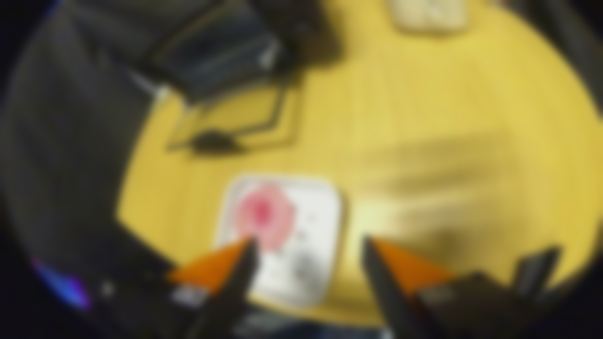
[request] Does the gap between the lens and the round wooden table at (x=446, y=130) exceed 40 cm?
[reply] No.
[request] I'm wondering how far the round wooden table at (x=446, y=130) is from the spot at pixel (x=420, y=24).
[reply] The real-world distance between the spot at pixel (x=420, y=24) and the round wooden table at (x=446, y=130) is approximately 20.9 cm.
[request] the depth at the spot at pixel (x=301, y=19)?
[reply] From the viewpoint of this photo, the spot at pixel (x=301, y=19) is 19.7 cm away.
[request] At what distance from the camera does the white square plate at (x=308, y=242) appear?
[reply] Looking through the camera, the white square plate at (x=308, y=242) is about 19.2 cm away.
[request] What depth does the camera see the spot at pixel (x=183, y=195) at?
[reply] Along the camera's viewing axis, the spot at pixel (x=183, y=195) is 32.0 cm out.
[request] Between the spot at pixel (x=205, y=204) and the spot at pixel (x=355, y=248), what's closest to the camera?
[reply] Looking at the spot at pixel (x=205, y=204) and the spot at pixel (x=355, y=248), the camera sits closer to the spot at pixel (x=355, y=248).
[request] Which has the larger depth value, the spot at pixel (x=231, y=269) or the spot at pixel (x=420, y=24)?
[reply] Of the spot at pixel (x=231, y=269) and the spot at pixel (x=420, y=24), the more remote from the camera is the spot at pixel (x=420, y=24).
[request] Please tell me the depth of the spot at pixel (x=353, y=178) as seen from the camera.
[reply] The spot at pixel (x=353, y=178) has a depth from the camera of 20.0 cm.
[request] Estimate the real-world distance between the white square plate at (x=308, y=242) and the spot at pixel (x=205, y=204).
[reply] The vector from the white square plate at (x=308, y=242) to the spot at pixel (x=205, y=204) has a length of 17.5 cm.
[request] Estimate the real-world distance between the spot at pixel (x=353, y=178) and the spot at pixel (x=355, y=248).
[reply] The distance separating the spot at pixel (x=353, y=178) and the spot at pixel (x=355, y=248) is roughly 7.7 cm.
